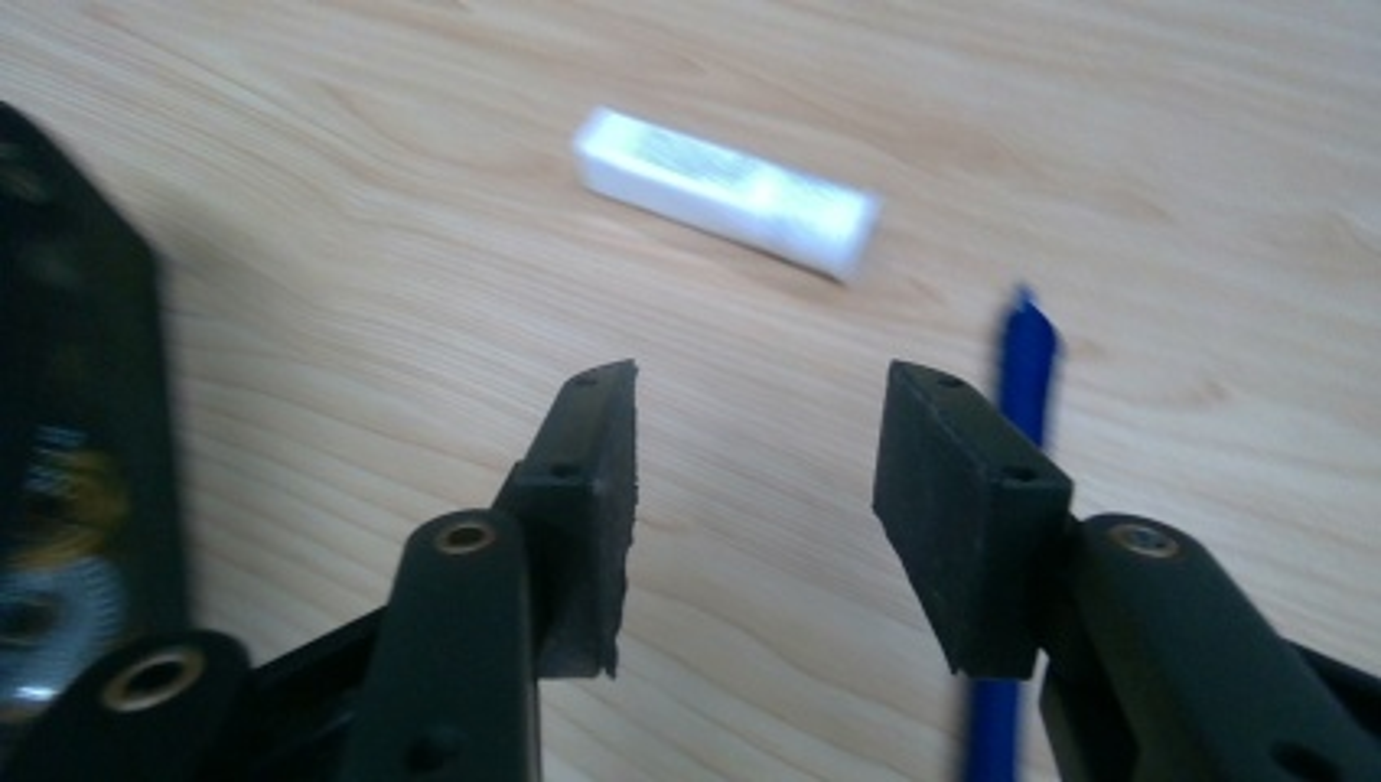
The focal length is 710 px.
Q1. Tell me how wide the white block is. Give it in cm.
A1. approximately 2.5 centimeters

Q2. how long the white block is? Give it in cm.
A2. approximately 9.2 centimeters

Q3. Using depth, how far is the blue pen @ x=1024, y=366 from the pouch @ x=66, y=441? Give it in cm.
A3. approximately 23.8 centimeters

